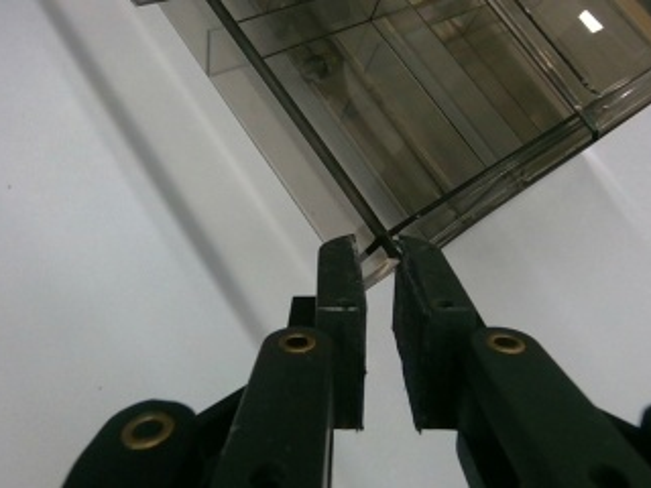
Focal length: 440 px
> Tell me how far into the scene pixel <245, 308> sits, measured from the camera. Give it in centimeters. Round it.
18 centimeters.
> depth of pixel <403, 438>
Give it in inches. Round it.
7 inches.
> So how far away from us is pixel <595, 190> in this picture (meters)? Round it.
0.25 meters.
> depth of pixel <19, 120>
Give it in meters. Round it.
0.19 meters.
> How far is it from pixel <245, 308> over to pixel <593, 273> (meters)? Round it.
0.18 meters.
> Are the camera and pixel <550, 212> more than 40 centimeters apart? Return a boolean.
False
